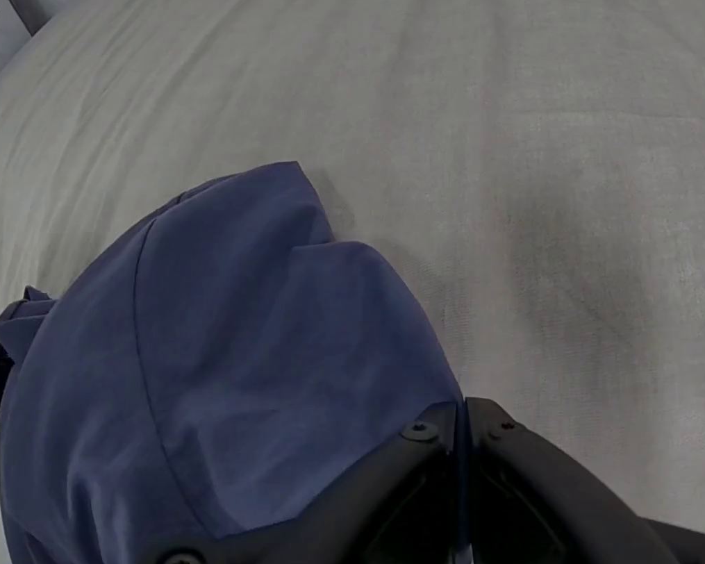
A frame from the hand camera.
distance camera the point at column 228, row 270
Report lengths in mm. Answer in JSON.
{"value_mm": 204}

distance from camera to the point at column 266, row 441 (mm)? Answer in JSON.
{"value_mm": 180}

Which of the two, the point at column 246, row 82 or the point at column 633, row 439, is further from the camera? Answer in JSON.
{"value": "point at column 246, row 82"}

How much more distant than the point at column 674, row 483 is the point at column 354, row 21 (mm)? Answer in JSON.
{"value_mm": 176}

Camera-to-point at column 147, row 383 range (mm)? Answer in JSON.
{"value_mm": 201}

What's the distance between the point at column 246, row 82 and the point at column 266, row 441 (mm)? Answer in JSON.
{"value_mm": 267}

